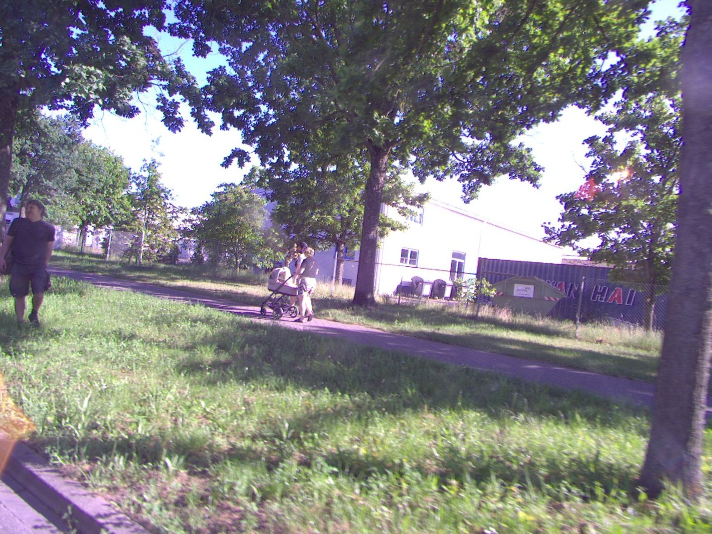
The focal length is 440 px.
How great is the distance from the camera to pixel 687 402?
9.47 feet

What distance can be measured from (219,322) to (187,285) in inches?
331

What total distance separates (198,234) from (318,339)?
18730mm

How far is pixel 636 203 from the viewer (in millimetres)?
13799

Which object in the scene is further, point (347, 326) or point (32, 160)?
point (32, 160)

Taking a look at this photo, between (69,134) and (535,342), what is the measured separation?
28.2 metres

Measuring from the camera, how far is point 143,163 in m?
19.5

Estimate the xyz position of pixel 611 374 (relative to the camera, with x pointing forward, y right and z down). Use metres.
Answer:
(7.66, 4.51, 1.82)

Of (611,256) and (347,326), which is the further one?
(611,256)

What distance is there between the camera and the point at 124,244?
27184 millimetres

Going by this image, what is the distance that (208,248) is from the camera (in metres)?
23.5

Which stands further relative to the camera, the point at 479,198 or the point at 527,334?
the point at 479,198

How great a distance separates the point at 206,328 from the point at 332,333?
2524mm

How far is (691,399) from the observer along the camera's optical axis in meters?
2.90

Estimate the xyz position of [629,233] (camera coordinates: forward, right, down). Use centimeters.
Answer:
(1347, 840, -97)

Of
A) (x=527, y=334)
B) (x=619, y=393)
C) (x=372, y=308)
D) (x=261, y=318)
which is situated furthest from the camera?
(x=372, y=308)

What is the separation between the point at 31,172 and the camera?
24787mm

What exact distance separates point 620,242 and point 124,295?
1541 centimetres

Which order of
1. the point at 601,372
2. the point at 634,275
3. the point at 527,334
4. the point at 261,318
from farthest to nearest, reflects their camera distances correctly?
the point at 634,275, the point at 527,334, the point at 261,318, the point at 601,372

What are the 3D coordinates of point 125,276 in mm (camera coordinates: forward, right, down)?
(16581, -8571, 368)

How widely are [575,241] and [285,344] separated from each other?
40.4 feet

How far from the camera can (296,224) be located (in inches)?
795

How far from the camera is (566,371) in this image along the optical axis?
7.55 m
